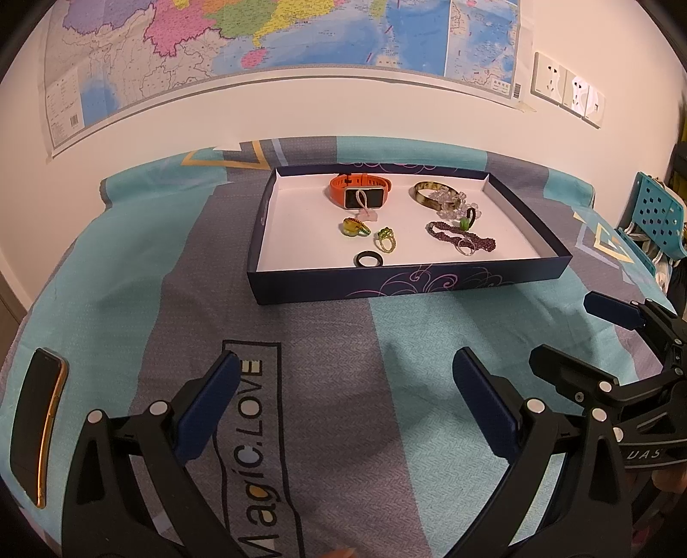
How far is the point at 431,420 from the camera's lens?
5.05 inches

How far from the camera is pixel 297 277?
168mm

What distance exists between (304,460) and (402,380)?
2.89 inches

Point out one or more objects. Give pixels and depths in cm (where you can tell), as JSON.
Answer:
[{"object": "orange smartwatch", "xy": [361, 192], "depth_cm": 26.0}, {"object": "yellow-green ring", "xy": [354, 227]}, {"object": "blue chair", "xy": [657, 219]}, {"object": "dark phone", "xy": [37, 429]}, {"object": "shallow dark blue tray", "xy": [386, 287], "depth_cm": 18.5}, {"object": "patterned cloth", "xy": [326, 344], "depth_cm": 16.4}]

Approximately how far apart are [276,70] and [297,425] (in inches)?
15.80

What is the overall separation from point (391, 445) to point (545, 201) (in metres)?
0.452

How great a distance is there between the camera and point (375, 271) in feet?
0.567

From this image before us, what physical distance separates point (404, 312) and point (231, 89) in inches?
14.62

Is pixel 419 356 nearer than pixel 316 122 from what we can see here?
Yes

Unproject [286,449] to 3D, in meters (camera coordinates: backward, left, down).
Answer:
(-0.115, 0.031, 0.091)

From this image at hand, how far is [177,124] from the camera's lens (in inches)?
11.75

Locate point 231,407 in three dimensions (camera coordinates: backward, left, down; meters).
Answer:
(-0.128, 0.066, 0.075)

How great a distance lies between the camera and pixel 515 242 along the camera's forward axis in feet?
0.824

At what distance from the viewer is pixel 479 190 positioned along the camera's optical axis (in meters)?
0.334

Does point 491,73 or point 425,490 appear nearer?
point 425,490

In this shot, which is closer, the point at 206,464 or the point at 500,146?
the point at 206,464

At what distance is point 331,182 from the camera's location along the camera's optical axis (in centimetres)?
28.0

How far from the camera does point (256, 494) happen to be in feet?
0.307
